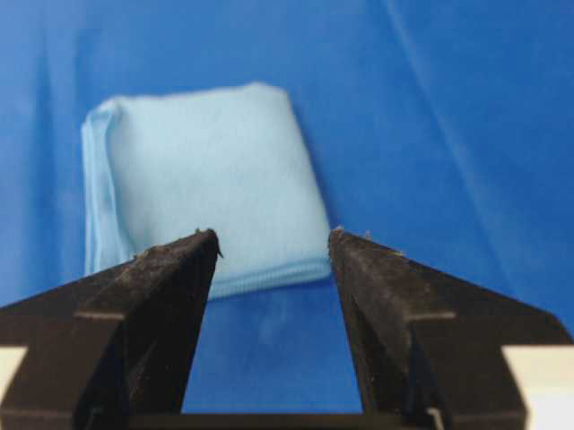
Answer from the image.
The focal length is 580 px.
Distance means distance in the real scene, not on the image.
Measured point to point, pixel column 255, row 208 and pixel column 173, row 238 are 0.054 metres apart.
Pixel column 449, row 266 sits 0.368 metres from the camera.
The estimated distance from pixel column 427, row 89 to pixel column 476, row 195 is 0.099 metres.
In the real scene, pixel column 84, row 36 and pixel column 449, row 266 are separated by 0.330 metres, point to point.
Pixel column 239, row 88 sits 0.413 metres from the camera.
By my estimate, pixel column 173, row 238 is 0.362 metres from the camera.
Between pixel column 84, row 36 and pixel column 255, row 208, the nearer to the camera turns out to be pixel column 255, row 208.
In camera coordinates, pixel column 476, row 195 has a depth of 0.395 metres.
